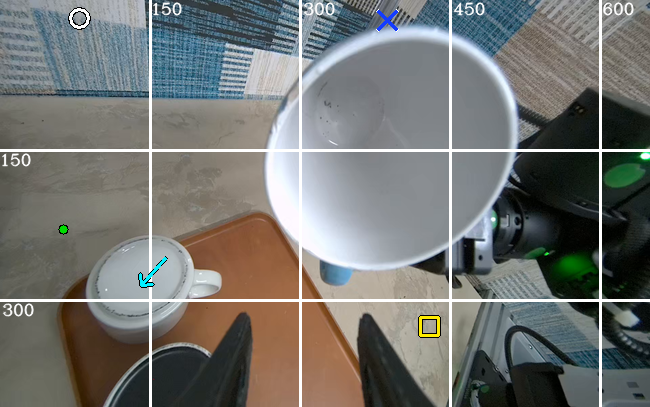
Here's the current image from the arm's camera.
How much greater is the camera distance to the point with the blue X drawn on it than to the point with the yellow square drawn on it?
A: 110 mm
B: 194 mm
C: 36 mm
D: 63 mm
B
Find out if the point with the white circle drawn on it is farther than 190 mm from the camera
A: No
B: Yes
B
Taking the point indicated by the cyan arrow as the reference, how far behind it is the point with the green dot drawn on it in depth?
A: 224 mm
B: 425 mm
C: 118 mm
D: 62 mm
D
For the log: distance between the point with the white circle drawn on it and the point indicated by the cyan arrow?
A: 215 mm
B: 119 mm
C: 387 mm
C
